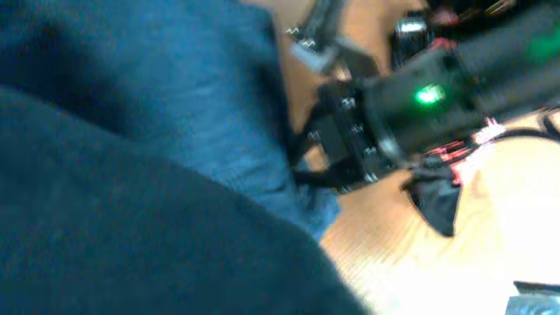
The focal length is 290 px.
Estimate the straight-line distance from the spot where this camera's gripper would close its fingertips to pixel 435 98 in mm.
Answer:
112

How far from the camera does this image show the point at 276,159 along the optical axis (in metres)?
0.244

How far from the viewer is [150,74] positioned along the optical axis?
196mm

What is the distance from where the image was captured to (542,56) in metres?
0.117

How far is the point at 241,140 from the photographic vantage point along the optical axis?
22.9 cm

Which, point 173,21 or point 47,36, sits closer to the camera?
point 47,36

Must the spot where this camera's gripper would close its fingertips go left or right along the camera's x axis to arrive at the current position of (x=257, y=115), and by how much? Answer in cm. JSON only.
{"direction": "left", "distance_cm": 2.0}

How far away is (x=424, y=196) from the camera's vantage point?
428mm

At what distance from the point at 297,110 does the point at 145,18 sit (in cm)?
16.0

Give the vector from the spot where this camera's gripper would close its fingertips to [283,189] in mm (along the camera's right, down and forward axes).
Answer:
(2, -7, 147)

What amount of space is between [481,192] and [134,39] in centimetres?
72.1

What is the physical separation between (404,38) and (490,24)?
355 mm

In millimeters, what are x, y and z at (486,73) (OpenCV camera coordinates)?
(94, -39, 129)

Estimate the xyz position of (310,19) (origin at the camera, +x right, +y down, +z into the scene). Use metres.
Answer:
(0.019, -0.096, 0.196)

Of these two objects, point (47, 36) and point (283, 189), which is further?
point (283, 189)

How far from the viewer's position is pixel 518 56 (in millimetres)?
121

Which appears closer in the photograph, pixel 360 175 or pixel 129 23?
pixel 360 175

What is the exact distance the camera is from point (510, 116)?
133 mm

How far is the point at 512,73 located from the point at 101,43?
0.747 feet

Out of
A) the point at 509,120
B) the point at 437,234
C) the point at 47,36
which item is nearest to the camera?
the point at 509,120

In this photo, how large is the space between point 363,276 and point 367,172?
0.675 ft

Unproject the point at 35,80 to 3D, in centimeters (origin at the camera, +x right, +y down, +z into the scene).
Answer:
(-14.0, -4.4, 15.9)

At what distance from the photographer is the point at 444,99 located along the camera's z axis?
0.463ft

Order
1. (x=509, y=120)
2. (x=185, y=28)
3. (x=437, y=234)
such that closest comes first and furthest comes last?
(x=509, y=120), (x=185, y=28), (x=437, y=234)

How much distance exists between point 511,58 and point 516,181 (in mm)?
650

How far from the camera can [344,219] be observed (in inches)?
12.45

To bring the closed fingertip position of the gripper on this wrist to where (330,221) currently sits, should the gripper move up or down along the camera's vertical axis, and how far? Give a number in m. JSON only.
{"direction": "down", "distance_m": 0.027}
